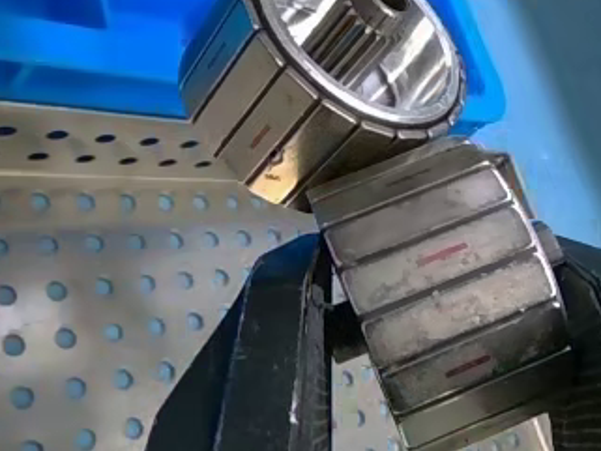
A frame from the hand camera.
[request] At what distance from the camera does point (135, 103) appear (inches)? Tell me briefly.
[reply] 8.5 inches or so.
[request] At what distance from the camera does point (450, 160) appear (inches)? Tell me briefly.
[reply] 3.6 inches or so.
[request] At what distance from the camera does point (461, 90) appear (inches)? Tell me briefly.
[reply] 3.9 inches or so.
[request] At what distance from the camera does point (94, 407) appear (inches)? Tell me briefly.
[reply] 8.4 inches or so.
